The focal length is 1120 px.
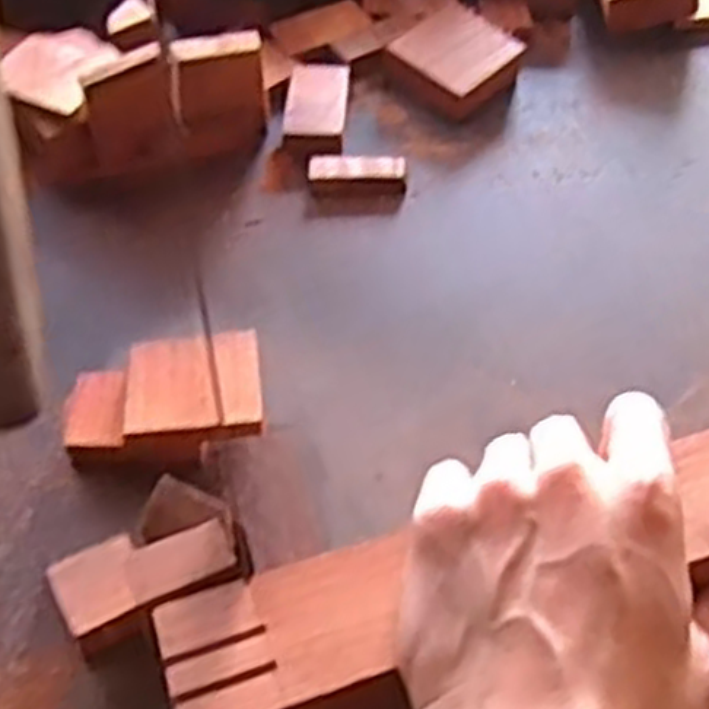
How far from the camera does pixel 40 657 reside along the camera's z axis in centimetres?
40.8

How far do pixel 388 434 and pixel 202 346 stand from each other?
0.08 m

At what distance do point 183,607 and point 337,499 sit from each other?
0.10m

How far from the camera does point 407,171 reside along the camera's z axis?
1.798 feet

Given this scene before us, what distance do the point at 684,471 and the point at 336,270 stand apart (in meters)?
0.19

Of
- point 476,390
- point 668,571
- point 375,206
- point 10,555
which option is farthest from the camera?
point 375,206

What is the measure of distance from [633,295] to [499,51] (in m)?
0.16

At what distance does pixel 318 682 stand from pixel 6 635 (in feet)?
0.42

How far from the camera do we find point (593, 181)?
547 millimetres

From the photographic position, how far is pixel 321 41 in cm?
60.1

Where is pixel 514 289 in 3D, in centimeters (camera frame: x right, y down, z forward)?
(7.3, -3.0, 50.7)

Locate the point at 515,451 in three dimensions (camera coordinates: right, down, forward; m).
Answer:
(0.057, 0.033, 0.391)

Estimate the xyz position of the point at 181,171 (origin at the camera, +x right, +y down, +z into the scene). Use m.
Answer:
(-0.086, -0.092, 0.561)

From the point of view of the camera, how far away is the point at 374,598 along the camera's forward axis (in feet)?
1.19

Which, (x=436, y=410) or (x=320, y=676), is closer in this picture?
(x=320, y=676)

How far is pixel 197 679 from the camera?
0.35 m

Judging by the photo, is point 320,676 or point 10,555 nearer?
point 320,676

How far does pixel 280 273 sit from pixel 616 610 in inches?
9.38

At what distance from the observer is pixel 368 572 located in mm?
369

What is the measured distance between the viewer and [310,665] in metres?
0.35

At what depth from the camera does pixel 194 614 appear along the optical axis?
1.176ft

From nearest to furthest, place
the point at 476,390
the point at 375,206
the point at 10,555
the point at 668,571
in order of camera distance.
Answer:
the point at 668,571 < the point at 10,555 < the point at 476,390 < the point at 375,206
